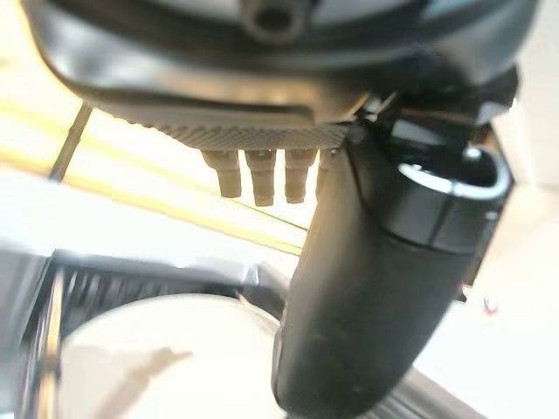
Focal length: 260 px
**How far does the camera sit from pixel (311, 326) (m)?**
Along the camera's viewing axis, pixel (311, 326) is 0.075 m out.

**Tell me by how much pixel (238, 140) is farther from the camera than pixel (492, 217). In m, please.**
Relative to the camera, pixel (238, 140) is deeper than pixel (492, 217) by 0.021 m.

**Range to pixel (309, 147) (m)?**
Pixel (309, 147) lies at roughly 0.074 m from the camera.

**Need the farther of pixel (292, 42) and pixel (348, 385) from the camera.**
Comparing pixel (292, 42) with pixel (348, 385), the object at greater depth is pixel (348, 385).

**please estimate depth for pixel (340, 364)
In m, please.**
The z-distance from the camera to pixel (340, 364) is 0.076 m.

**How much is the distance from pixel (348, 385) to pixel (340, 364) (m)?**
The distance from pixel (348, 385) to pixel (340, 364) is 0.009 m.

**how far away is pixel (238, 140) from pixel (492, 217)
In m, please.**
The direct distance between pixel (492, 217) and pixel (238, 140) works out to 0.061 m.

